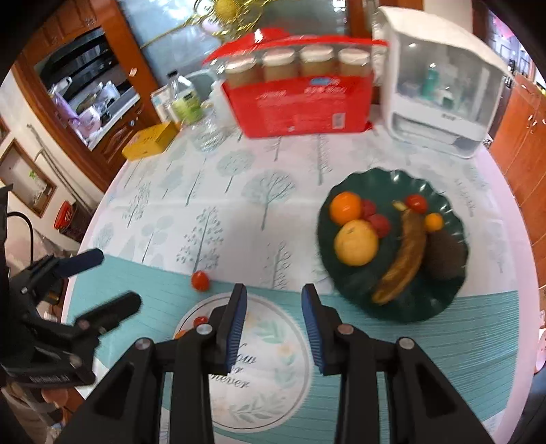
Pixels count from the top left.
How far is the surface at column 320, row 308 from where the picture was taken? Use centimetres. 9.5 cm.
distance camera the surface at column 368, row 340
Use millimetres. 69 mm.
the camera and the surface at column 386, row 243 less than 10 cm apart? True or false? False.
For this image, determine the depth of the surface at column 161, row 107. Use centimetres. 50.6 cm.
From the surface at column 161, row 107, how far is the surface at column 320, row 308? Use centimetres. 71.6 cm.
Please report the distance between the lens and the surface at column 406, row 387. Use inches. 1.7 in.
